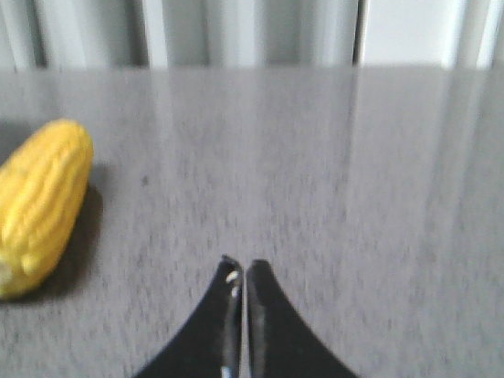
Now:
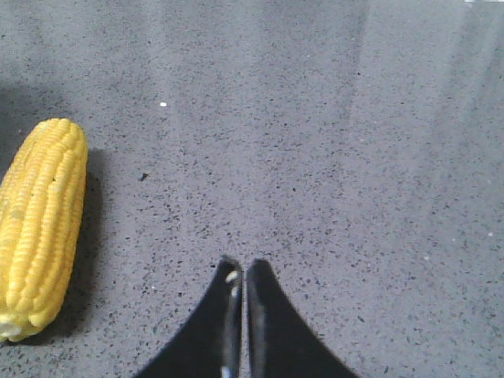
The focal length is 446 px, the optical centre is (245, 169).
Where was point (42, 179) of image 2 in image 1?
[49, 153]
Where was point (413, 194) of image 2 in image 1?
[409, 191]
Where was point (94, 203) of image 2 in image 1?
[95, 198]
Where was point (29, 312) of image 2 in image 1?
[23, 251]
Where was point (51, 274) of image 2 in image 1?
[49, 225]
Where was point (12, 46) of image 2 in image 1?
[29, 97]
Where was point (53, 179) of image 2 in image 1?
[59, 155]
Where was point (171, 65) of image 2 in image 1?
[176, 108]
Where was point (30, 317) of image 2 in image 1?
[23, 260]
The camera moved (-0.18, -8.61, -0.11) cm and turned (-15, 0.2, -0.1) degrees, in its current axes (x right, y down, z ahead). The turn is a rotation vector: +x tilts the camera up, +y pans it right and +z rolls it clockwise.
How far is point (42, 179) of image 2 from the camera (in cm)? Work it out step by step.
Match in image 1: (49, 153)
Lens distortion: small
Without the rotation = (49, 153) rotated by (15, -0.2, 0.1) degrees = (38, 32)
Shift in y = 32 − 179 = -147 px
Pixels from centre = 32 − 169 = -137 px
Depth = (focal length × move down − pixels from centre × move ahead) / shift = (446 × (-8.61) − (-137) × (-0.11)) / (-147) = (-3840.06 − 15.07) / (-147) = -3855.13 / (-147) = 26.2 cm
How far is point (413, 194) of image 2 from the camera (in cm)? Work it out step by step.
Match in image 1: (409, 191)
Lens distortion: small
Without the rotation = (409, 191) rotated by (15, -0.2, 0.1) degrees = (411, 73)
Shift in y = 73 − 194 = -121 px
Pixels from centre = 73 − 169 = -96 px
Depth = (focal length × move down − pixels from centre × move ahead) / shift = (446 × (-8.61) − (-96) × (-0.11)) / (-121) = (-3840.06 − 10.56) / (-121) = -3850.62 / (-121) = 31.8 cm
